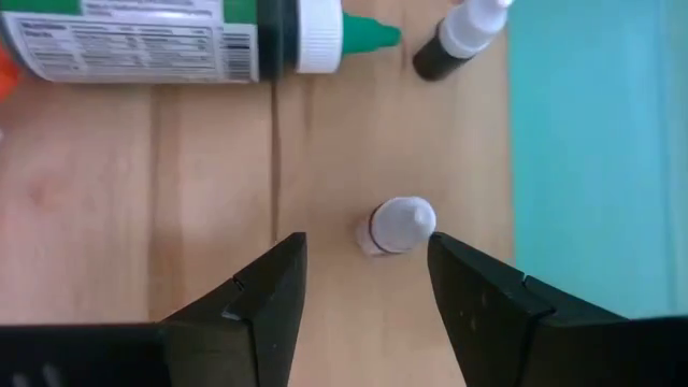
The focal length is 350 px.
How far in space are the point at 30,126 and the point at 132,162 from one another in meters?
0.034

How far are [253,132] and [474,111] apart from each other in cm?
9.8

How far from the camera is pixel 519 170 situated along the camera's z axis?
161 millimetres

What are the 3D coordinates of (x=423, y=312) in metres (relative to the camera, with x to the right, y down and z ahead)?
(0.033, 0.050, 0.148)

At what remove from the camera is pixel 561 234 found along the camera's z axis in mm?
165

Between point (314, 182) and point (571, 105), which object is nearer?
point (314, 182)

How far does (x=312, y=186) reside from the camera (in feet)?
0.460

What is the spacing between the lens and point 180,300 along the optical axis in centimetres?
12.7

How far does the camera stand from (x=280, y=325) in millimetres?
74

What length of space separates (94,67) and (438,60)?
0.118m

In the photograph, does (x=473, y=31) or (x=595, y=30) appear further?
(x=595, y=30)

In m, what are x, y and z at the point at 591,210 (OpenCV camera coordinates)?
(0.121, 0.008, 0.169)

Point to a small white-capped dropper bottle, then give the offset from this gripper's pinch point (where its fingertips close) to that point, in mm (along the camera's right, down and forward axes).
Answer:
(397, 225), offset (7, -8, 8)

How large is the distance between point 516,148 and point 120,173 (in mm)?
165

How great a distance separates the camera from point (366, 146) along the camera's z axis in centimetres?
14.6

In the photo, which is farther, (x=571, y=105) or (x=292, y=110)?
(x=571, y=105)

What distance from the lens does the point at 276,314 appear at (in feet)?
0.232

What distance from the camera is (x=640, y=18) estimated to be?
0.180 m
